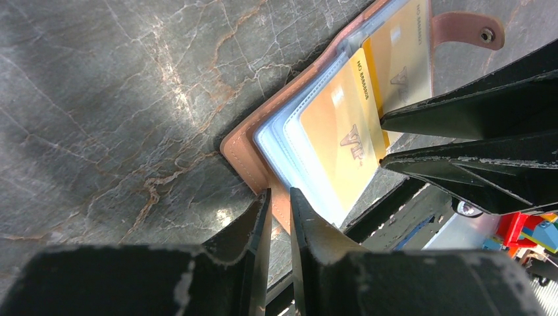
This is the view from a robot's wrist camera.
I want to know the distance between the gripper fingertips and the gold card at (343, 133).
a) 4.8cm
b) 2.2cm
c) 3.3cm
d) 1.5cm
a

